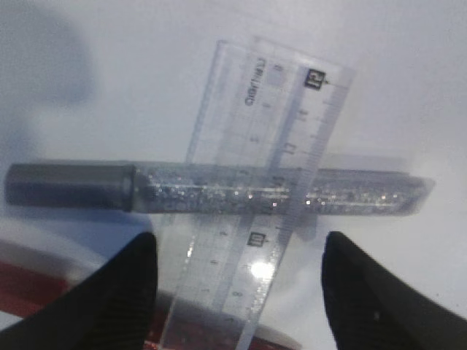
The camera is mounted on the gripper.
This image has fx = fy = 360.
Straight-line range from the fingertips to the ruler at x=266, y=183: 2.8 centimeters.
